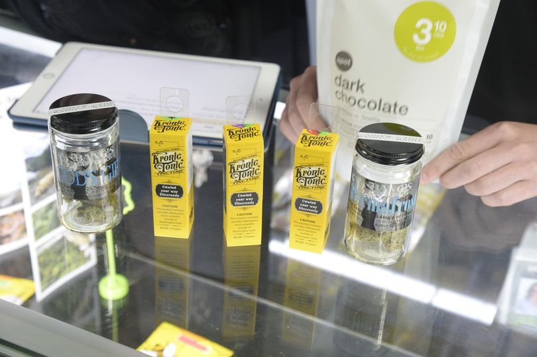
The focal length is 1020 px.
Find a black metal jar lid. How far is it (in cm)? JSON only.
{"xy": [390, 144], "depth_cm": 74.5}
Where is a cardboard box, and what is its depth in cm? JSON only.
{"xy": [313, 190], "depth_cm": 78.2}
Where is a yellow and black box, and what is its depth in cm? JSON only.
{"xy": [242, 185], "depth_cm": 78.3}
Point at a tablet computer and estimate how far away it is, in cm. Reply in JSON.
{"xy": [148, 82], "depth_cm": 100.9}
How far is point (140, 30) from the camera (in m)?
1.298
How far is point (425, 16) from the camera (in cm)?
77.9
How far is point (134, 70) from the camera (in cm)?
103.4
